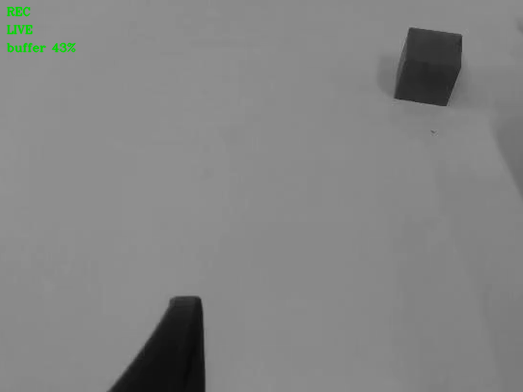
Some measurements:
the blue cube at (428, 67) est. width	52 mm
